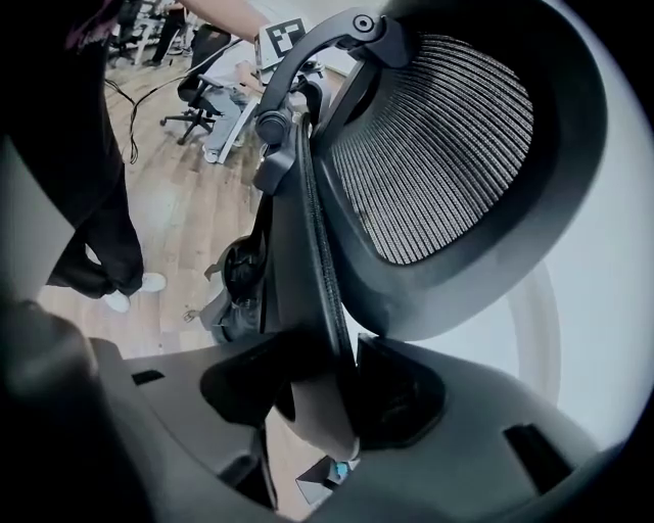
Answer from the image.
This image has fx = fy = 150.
1. i need the depth for pixel [200, 330]
67.9 cm
2. Camera-wise, pixel [198, 294] or pixel [204, 168], which is closer?
Pixel [198, 294]
3. Depth of pixel [238, 218] from the viewer?
112.7 cm
